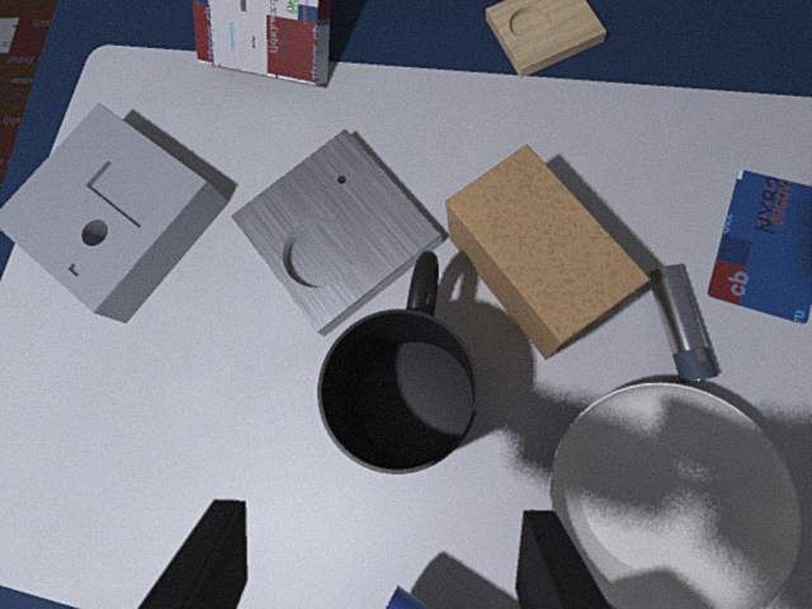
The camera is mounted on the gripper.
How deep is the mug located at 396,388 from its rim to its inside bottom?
0.073m
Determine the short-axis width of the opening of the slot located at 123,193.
0.022m
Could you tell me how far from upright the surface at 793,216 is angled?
90°
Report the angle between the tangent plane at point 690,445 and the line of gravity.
90°
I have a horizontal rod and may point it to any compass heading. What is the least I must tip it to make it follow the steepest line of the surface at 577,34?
1°
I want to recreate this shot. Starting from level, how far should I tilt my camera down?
74°
